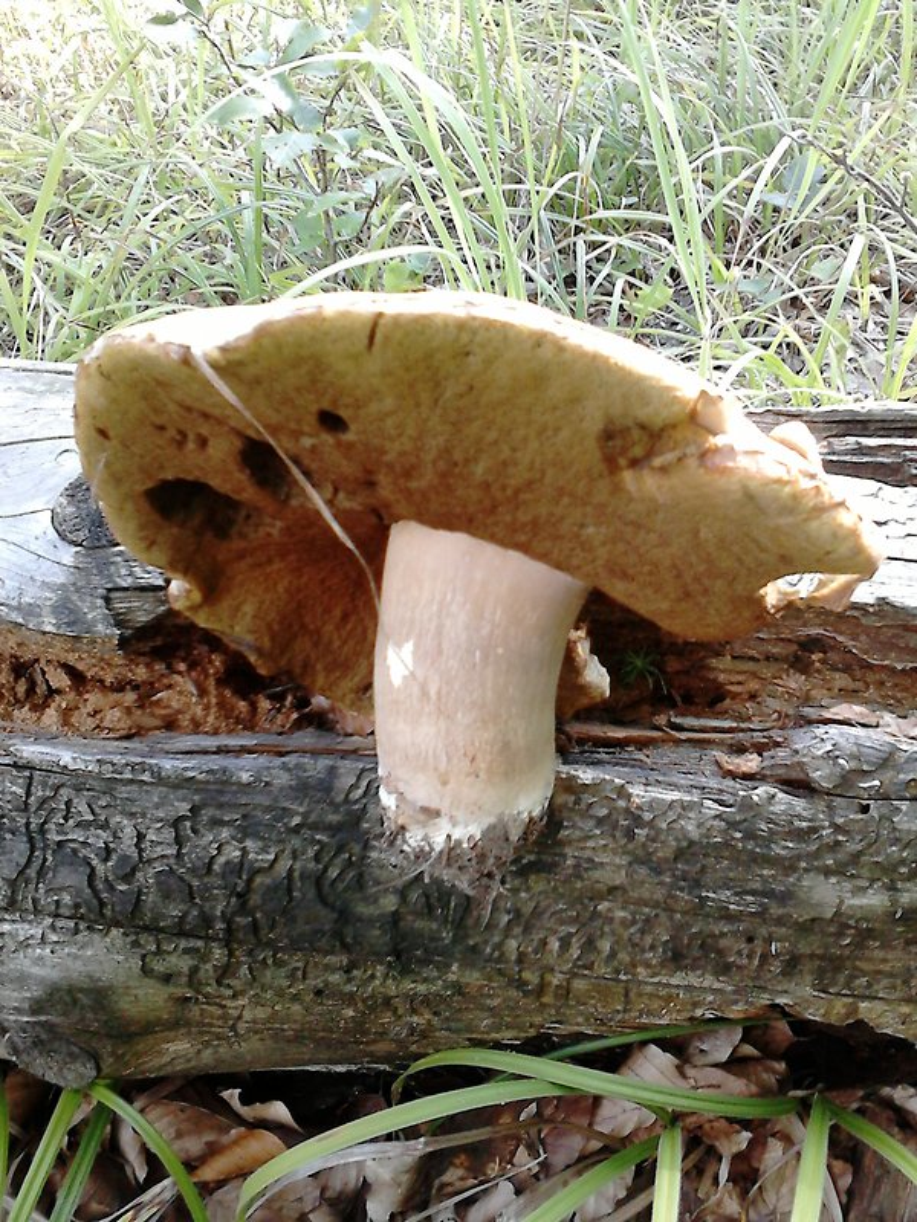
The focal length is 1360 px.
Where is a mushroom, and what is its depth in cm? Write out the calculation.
Position in the image: (443, 512)
Opposite edges: (83, 451), (865, 573)
Size in pixels = sqrt((865 - 83)^2 + (573 - 451)^2) = 791 px
Physical size: about 16.2 cm
Distance = focal length * physical size / size in pixels = 1360 * 16.2 / 791 = 27.9 cm
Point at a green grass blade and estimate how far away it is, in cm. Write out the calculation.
Position in the image: (609, 1085)
Opposite edges: (410, 1066), (792, 1112)
Size in pixels = sqrt((792 - 410)^2 + (1112 - 1066)^2) = 385 px
Physical size: about 10.0 cm
Distance = focal length * physical size / size in pixels = 1360 * 10.0 / 385 = 35.3 cm
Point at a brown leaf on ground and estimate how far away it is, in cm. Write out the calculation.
Position in the image: (188, 1129)
Opposite edges: (145, 1108), (222, 1144)
Size in pixels = sqrt((222 - 145)^2 + (1144 - 1108)^2) = 85 px
Physical size: about 2.4 cm
Distance = focal length * physical size / size in pixels = 1360 * 2.4 / 85 = 38.4 cm
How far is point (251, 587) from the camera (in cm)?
33.7
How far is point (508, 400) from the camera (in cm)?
24.2
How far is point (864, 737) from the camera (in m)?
0.328
